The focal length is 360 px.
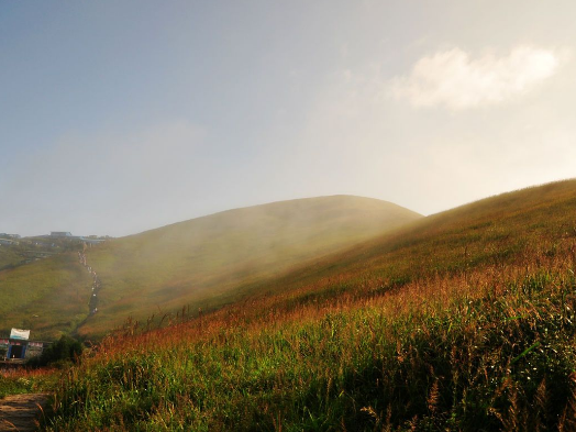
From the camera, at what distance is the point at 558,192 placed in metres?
31.5

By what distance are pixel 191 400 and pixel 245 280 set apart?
50.1 meters

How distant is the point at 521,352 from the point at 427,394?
1.23 metres

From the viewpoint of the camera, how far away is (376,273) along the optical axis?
2135 cm

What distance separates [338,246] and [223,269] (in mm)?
26571

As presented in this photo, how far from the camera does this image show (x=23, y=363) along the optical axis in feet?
105

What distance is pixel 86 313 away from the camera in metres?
66.7

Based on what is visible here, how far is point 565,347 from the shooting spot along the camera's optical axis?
12.3ft

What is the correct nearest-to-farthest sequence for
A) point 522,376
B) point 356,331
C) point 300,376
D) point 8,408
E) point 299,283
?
point 522,376 → point 300,376 → point 356,331 → point 8,408 → point 299,283

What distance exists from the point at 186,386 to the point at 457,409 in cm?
447

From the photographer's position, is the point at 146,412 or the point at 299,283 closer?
the point at 146,412

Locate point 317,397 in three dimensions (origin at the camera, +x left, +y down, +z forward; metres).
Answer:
(-0.38, 2.38, 4.75)

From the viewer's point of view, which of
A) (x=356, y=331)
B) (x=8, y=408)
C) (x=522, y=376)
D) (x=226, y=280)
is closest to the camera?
(x=522, y=376)

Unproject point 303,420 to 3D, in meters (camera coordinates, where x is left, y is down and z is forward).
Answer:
(-0.19, 2.49, 4.39)

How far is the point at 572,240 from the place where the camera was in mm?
13185

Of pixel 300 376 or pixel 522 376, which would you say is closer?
pixel 522 376

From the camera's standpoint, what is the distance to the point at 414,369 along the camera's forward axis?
4416 mm

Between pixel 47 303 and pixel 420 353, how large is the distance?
279 feet

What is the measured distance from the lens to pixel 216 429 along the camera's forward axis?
15.5ft

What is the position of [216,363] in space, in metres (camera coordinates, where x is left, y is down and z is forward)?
(1.40, 2.87, 7.02)

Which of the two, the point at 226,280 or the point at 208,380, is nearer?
the point at 208,380

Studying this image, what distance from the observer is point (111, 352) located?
892 cm

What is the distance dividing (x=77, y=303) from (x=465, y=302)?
266ft
